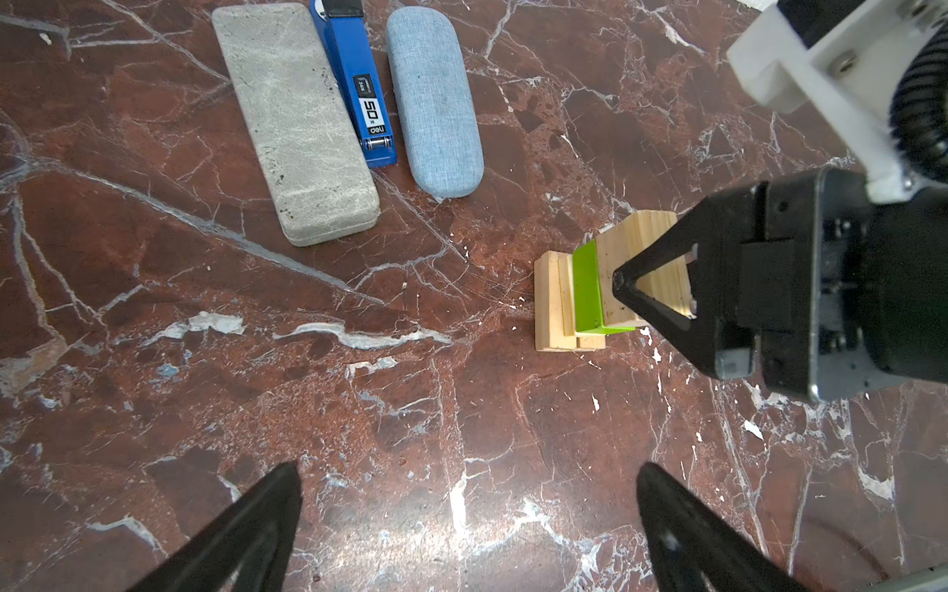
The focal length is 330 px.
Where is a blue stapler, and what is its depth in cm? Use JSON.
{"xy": [363, 95], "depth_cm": 24.3}
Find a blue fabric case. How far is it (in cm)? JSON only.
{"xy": [429, 75], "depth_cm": 26.5}
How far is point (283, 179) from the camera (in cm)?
22.0
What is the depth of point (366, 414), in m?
0.240
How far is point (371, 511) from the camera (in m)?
0.229
